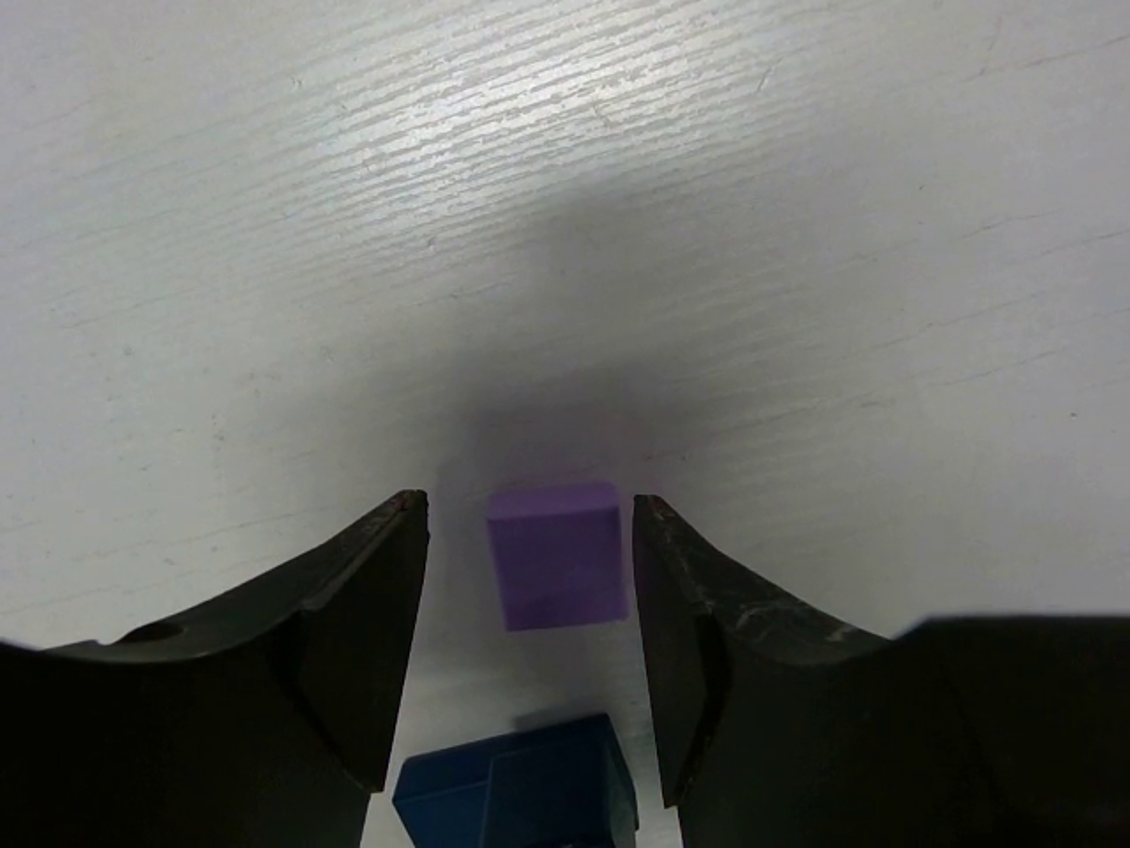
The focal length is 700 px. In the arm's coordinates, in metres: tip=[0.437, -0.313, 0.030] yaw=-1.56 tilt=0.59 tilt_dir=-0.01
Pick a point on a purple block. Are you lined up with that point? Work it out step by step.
Purple block: at (555, 537)
Where the gripper would land: (527, 502)
Offset right in the image ~ 0.006 m
Offset up in the image ~ -0.007 m
Image right, in the arm's axes = (cos(yaw), sin(yaw)) = (cos(-1.56), sin(-1.56)) = (0.011, -1.000)
Image up, in the arm's axes = (-sin(yaw), cos(yaw)) = (1.000, 0.011)
Move = offset right * image right + offset up * image up = 0.006 * (0.011, -1.000) + (-0.007) * (1.000, 0.011) = (-0.007, -0.006) m
New position = tip + move = (0.437, -0.313) + (-0.007, -0.006) = (0.430, -0.319) m
Distance to move = sqrt((-0.007)**2 + (-0.006)**2) = 0.009 m
Lined up (within 0.02 m)? 0.009 < 0.02, so yes
